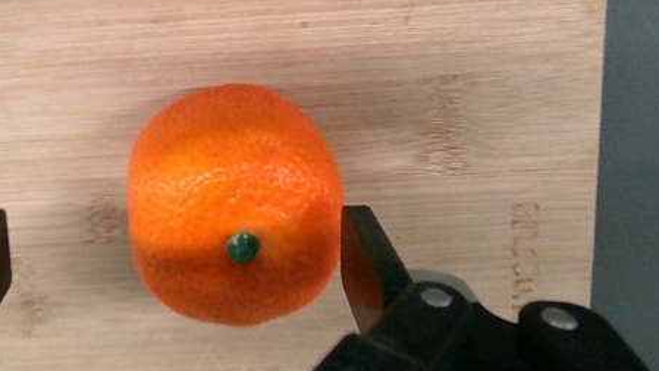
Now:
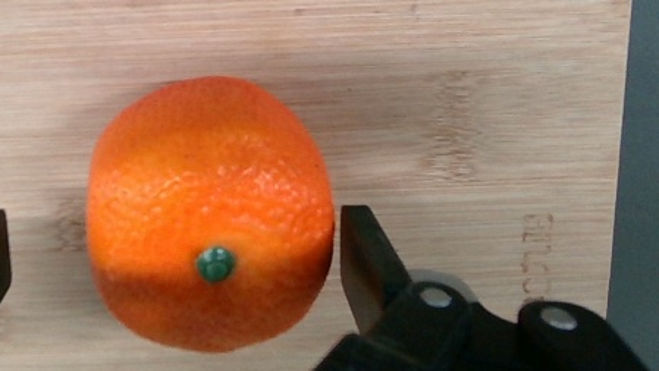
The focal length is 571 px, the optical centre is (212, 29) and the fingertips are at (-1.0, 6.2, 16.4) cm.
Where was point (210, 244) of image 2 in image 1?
[237, 230]
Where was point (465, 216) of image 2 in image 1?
[459, 206]
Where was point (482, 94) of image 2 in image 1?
[471, 95]
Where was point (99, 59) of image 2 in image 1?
[125, 70]
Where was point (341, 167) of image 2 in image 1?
[346, 163]
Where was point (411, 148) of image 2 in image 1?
[408, 145]
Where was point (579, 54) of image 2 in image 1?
[558, 58]
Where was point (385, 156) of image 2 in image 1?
[385, 152]
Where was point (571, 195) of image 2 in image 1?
[555, 186]
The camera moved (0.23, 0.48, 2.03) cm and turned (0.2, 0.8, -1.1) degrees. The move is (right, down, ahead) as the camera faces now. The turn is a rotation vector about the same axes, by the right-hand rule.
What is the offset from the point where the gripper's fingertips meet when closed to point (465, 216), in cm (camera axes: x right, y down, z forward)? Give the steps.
Match in image 1: (459, 206)
Lens distortion: small
With the camera's turn undone = (459, 206) rotated by (-0.2, -0.8, 1.1) degrees = (446, 212)
Parallax in x = 446 - 465 = -19 px
Pixels from centre = 446 - 212 = 234 px
Depth = (focal length * move right - pixels from centre * move ahead) / parallax = (571 * 0.23 - 234 * 2.03) / (-19) = (131.33 - 475.02) / (-19) = -343.69 / (-19) = 18.1 cm
Right of the camera = (x - centre x) * depth / focal length = (465 - 212) * 18.1 / 571 = 8.0 cm
Down from the camera = (y - centre y) * depth / focal length = (216 - 29) * 18.1 / 571 = 5.9 cm
Offset = (right, down, depth) - fingertips = (8.0, 5.9, 18.1) - (-1.0, 6.2, 16.4) = (9.0, -0.3, 1.7) cm
Would closing now pinch that exact spot? no
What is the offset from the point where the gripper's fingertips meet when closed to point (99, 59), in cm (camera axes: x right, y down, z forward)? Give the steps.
Match in image 1: (125, 70)
Lens distortion: small, but the shift is too small to rely on once the turn is undone
Depth by eye: about 17.7 cm
Right of the camera = (x - centre x) * depth / focal length = (99 - 212) * 17.7 / 571 = -3.5 cm
Down from the camera = (y - centre y) * depth / focal length = (59 - 29) * 17.7 / 571 = 0.9 cm
Offset = (right, down, depth) - fingertips = (-3.5, 0.9, 17.7) - (-1.0, 6.2, 16.4) = (-2.5, -5.3, 1.3) cm
Would closing now pinch that exact spot? no
